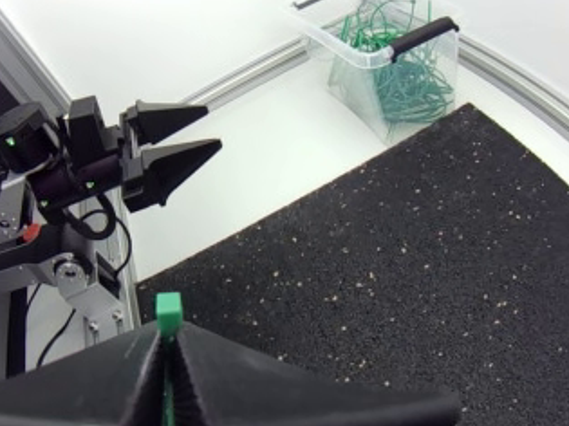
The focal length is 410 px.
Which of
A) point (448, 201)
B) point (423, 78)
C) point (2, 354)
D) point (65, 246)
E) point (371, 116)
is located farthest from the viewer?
point (2, 354)

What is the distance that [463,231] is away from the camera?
0.466 metres

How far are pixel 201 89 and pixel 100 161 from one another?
19.59 inches

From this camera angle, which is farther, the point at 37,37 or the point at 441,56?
the point at 37,37

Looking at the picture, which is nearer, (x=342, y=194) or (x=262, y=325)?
(x=262, y=325)

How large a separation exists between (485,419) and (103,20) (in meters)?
0.831

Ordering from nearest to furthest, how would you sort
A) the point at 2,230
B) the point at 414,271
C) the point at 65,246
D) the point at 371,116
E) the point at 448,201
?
the point at 2,230 < the point at 65,246 < the point at 414,271 < the point at 448,201 < the point at 371,116

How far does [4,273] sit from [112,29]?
0.506 m

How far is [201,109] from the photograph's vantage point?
0.443 metres

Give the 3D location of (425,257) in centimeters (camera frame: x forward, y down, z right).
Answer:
(46.3, 5.0, 16.8)

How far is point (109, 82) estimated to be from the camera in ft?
2.410

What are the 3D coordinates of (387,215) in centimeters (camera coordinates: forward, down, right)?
(51.6, 0.3, 13.3)

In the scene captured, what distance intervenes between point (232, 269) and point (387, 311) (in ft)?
0.692

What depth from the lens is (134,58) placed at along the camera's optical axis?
0.728m

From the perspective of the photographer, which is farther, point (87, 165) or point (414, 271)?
point (414, 271)

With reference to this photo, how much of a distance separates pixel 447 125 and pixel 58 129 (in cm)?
52.3

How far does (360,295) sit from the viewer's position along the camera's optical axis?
1.503 ft

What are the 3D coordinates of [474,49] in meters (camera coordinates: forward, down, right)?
(0.639, -0.281, 0.356)

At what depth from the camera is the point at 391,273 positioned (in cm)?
46.3

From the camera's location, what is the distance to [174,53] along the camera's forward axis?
2.473 ft

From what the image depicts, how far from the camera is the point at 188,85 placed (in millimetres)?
813

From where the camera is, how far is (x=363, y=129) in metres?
0.649

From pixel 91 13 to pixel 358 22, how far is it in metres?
0.487
